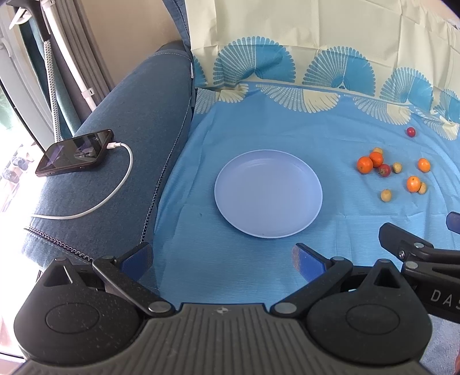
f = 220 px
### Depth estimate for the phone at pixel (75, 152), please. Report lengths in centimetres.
26.9 centimetres

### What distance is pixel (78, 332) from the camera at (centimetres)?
4.0 centimetres

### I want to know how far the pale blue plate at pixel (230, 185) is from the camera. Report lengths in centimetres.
39.7 centimetres

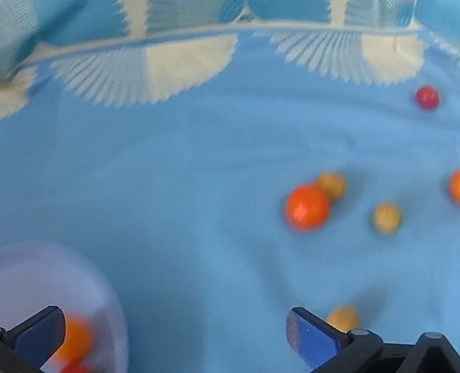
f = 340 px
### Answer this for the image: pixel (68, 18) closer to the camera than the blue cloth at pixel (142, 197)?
No

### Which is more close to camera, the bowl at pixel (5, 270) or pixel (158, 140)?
The bowl at pixel (5, 270)

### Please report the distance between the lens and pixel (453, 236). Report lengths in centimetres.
26.7 centimetres

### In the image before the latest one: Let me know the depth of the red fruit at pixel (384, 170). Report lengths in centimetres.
36.8 centimetres

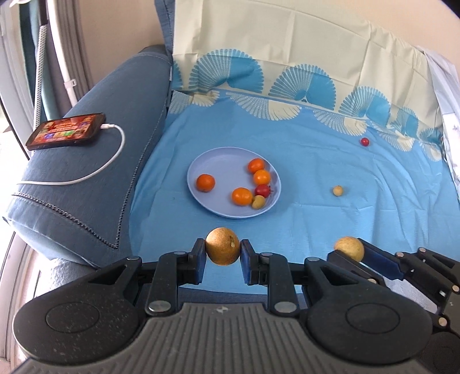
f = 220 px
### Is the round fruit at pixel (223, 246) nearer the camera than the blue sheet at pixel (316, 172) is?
Yes

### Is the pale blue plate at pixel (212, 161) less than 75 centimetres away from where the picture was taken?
Yes

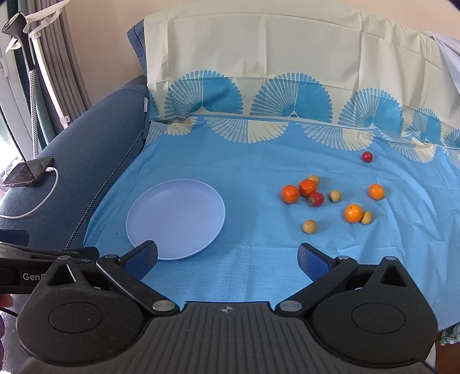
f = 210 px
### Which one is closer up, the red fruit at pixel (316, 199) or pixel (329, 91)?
The red fruit at pixel (316, 199)

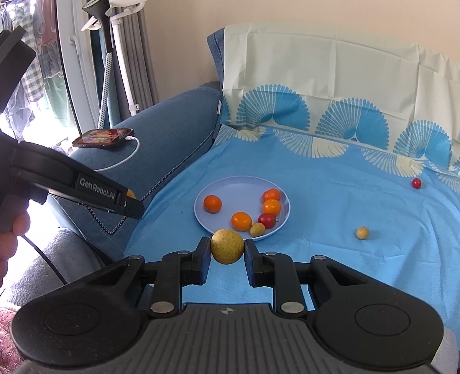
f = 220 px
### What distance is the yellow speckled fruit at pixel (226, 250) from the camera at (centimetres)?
12.6 centimetres

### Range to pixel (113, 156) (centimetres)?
38.8 centimetres

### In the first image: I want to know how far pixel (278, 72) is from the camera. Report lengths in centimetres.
56.3 centimetres

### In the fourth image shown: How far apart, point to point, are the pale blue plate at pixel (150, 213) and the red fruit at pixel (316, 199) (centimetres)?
33.3 centimetres

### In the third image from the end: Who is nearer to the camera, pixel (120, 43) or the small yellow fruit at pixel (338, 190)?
The small yellow fruit at pixel (338, 190)

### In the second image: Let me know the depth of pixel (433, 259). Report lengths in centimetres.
25.5 centimetres

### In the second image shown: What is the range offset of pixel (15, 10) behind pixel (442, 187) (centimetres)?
4.7 centimetres

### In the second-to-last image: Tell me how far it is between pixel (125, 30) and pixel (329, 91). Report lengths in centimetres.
81.4 centimetres

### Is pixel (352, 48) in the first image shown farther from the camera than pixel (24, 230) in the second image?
Yes

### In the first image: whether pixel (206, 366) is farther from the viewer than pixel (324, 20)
No

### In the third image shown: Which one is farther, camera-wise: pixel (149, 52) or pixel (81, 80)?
Pixel (81, 80)

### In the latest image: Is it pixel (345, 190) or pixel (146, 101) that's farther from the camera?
Pixel (146, 101)

